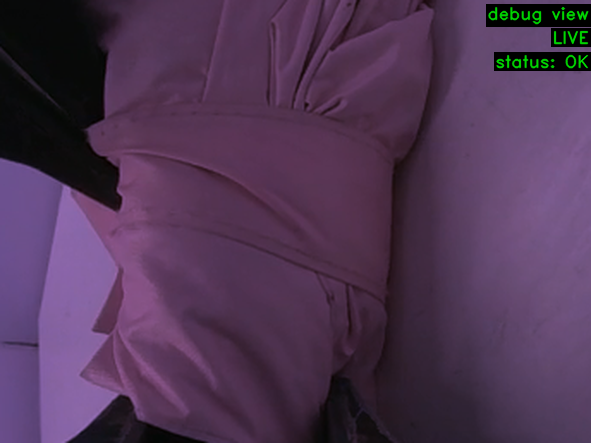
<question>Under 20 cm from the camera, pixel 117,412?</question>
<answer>Yes.</answer>
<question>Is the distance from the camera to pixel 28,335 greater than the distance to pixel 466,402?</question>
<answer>Yes.</answer>
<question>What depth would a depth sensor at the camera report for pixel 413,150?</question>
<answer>15.6 cm.</answer>
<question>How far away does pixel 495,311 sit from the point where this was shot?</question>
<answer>12.4 cm.</answer>
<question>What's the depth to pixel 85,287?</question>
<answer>59.3 cm.</answer>
